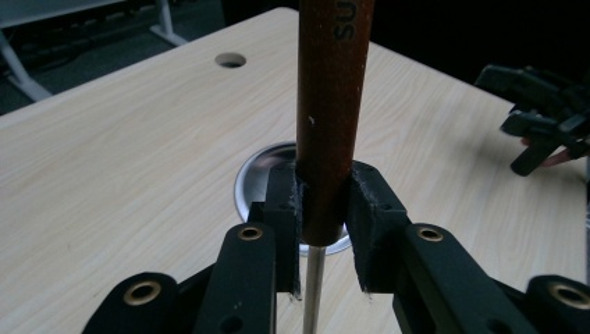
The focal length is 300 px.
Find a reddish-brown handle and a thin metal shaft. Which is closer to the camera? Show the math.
Reddish-brown handle: pixel (334, 20), depth ≈ 7.0 cm
Thin metal shaft: pixel (316, 255), depth ≈ 11.0 cm
Depths: 7.0 < 11.0
Closer to the camera: reddish-brown handle
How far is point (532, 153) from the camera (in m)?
0.368
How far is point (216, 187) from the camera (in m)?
0.316
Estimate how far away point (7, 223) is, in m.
0.262
